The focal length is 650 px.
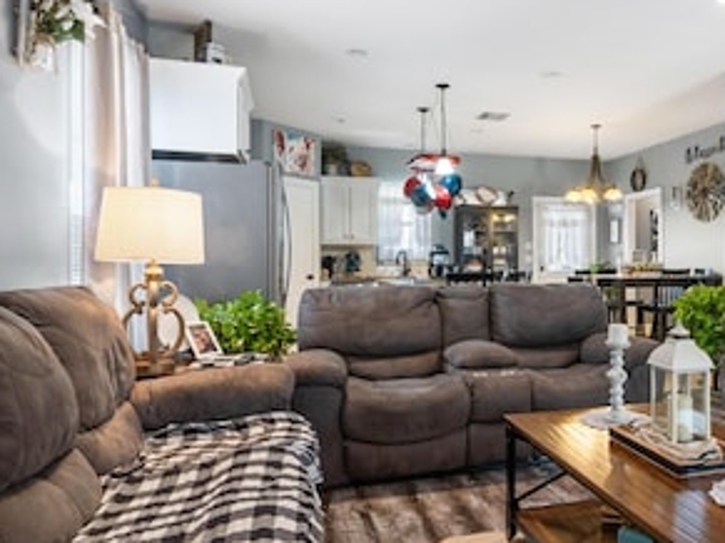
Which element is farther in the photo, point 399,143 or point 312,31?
point 399,143

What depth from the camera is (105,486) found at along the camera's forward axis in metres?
2.11

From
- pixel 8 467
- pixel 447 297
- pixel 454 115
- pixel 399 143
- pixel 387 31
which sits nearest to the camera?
pixel 8 467

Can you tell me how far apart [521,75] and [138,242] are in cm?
382

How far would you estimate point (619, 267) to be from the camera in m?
8.89

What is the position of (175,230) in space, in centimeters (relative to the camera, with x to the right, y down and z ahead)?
(-73, -17, 291)

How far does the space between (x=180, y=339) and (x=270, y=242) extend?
1586 mm

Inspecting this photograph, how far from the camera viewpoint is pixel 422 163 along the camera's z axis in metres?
6.62

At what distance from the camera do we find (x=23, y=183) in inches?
105

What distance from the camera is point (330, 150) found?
8822mm

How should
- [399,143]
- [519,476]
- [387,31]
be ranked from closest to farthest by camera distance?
1. [519,476]
2. [387,31]
3. [399,143]

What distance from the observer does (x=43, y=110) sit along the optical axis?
286cm

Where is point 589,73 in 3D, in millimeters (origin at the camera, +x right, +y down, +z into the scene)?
(1961, -1696, 5290)

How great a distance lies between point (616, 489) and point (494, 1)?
3226 millimetres

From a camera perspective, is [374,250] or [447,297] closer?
[447,297]

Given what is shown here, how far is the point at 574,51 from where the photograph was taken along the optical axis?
475cm

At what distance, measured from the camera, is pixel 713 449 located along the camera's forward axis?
1.73 metres

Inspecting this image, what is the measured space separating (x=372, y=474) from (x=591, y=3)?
3.04 m

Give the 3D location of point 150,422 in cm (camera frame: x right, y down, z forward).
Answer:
(-76, 57, 265)

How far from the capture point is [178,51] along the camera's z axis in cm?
503

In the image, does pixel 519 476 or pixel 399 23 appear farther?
pixel 399 23

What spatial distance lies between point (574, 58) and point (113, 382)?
13.6ft

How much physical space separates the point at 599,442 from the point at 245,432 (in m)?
1.31
